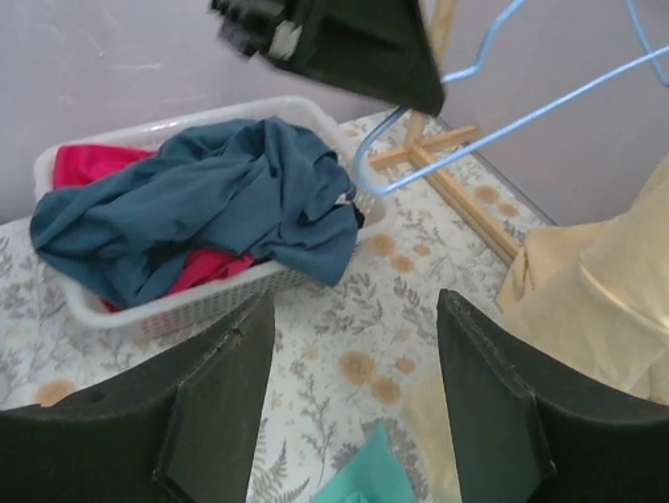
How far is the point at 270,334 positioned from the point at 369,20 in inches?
4.68

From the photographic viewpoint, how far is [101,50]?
613mm

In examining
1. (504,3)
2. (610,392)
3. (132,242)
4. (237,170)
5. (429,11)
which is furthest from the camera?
(429,11)

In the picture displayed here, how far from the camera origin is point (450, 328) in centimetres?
12.7

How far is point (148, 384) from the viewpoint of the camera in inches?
3.27

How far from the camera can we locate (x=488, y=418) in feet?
0.29

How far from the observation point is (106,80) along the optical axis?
64.1 centimetres

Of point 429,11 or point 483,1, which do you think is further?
point 429,11

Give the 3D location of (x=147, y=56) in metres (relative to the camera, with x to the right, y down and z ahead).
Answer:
(-0.231, -0.242, 0.645)

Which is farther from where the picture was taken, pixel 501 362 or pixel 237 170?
pixel 237 170

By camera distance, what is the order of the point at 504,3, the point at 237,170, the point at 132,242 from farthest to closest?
the point at 504,3, the point at 237,170, the point at 132,242

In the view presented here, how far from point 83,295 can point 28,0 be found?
0.32 m

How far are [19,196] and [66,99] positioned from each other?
15.2cm

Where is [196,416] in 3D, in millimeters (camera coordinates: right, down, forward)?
(-21, 25, 81)

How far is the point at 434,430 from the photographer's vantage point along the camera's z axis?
349mm

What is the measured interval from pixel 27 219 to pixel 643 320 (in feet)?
2.27

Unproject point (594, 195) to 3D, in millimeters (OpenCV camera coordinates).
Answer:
(360, -78, 698)

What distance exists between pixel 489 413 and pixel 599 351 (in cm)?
18.0

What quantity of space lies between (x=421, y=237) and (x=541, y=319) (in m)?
0.45

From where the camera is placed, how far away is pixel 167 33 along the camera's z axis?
637 millimetres

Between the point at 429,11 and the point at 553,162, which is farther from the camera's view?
the point at 429,11

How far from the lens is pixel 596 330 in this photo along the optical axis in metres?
0.23

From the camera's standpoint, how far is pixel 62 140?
66.8 centimetres
